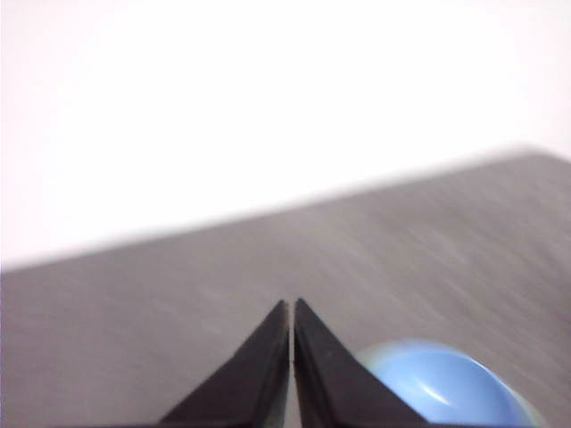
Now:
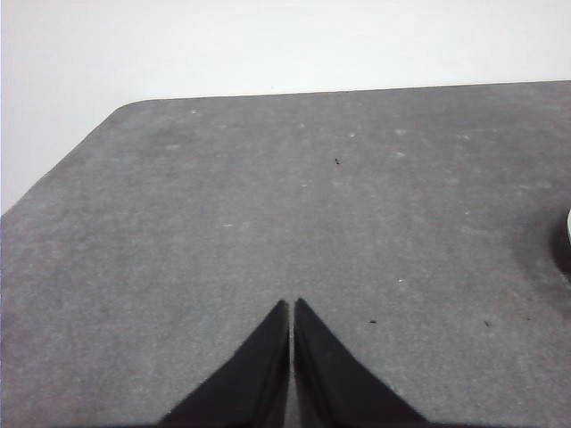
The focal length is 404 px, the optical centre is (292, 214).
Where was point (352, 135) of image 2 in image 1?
[166, 308]
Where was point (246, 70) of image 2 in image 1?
[46, 240]
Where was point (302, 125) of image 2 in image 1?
[115, 301]
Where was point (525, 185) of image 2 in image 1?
hidden
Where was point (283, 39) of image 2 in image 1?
[82, 207]
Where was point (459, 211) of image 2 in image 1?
hidden
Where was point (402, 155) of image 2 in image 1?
[212, 330]
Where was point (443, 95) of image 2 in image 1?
[245, 233]
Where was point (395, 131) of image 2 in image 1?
[205, 294]
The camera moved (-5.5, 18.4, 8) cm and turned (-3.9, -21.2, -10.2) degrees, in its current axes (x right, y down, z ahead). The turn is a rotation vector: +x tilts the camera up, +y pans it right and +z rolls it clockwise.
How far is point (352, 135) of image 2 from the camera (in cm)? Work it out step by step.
In image 1: (166, 308)
Lens distortion: small
Without the rotation = (166, 308) rotated by (3.9, 21.2, 10.2) degrees = (308, 266)
Disparity in y = 266 - 135 = 131 px
Pixels from centre = 266 - 214 = 52 px
Depth = (focal length * move down - pixels from centre * move ahead) / disparity = (404 * 18.4 - 52 * 8) / 131 = (7433.6 - 416) / 131 = 7017.6 / 131 = 53.6 cm
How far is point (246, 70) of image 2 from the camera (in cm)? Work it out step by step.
In image 1: (46, 240)
Lens distortion: small
Without the rotation = (46, 240) rotated by (3.9, 21.2, 10.2) degrees = (221, 185)
Disparity in y = 185 - 70 = 115 px
Pixels from centre = 185 - 214 = -29 px
Depth = (focal length * move down - pixels from centre * move ahead) / disparity = (404 * 18.4 - (-29) * 8) / 115 = (7433.6 - (-232)) / 115 = 7665.6 / 115 = 66.7 cm
